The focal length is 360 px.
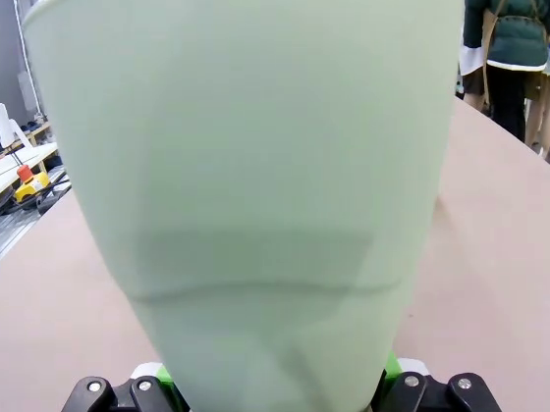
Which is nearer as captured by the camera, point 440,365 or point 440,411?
point 440,411

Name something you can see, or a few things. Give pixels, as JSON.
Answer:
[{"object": "green cup", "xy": [256, 202]}]

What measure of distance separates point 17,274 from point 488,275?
0.385m

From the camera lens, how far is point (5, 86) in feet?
8.459

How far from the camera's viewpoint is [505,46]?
131.1 cm

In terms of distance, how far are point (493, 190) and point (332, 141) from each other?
286 mm

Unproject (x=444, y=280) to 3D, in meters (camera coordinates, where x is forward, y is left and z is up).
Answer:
(0.201, -0.105, -0.045)

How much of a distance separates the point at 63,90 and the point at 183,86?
0.094 feet

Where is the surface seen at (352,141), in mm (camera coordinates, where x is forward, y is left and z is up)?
(64, -14, 12)

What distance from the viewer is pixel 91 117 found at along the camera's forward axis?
64 millimetres

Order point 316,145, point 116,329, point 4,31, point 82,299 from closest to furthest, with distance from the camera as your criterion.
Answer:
point 316,145 < point 116,329 < point 82,299 < point 4,31

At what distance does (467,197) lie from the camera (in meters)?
0.276

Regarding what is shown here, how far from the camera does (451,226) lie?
0.247 metres

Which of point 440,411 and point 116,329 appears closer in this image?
point 440,411

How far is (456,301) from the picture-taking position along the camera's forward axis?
0.604 feet

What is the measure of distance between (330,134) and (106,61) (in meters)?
0.046

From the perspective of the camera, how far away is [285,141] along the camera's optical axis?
63 mm

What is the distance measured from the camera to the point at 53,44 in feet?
0.207
